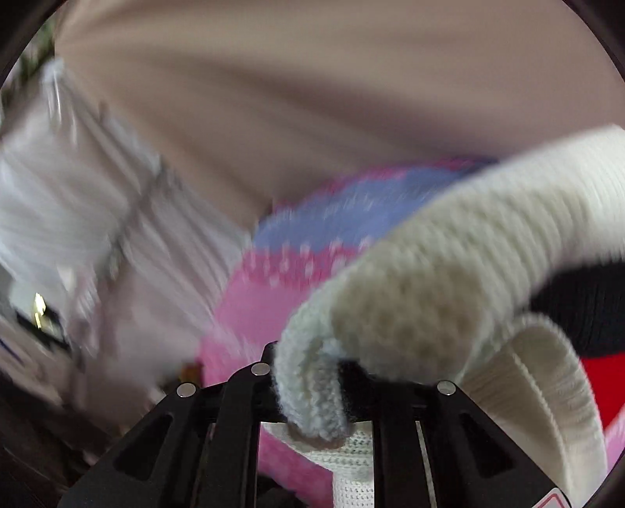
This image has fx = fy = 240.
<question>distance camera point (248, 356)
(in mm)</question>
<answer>about 554 millimetres</answer>
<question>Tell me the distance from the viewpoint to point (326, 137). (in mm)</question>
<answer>about 546 millimetres</answer>
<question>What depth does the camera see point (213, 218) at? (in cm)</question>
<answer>about 81.8 centimetres</answer>
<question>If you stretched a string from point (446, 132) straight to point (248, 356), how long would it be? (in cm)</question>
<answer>about 66.0 centimetres</answer>
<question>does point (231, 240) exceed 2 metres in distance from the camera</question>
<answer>no</answer>
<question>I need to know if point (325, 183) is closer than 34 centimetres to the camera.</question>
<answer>no</answer>
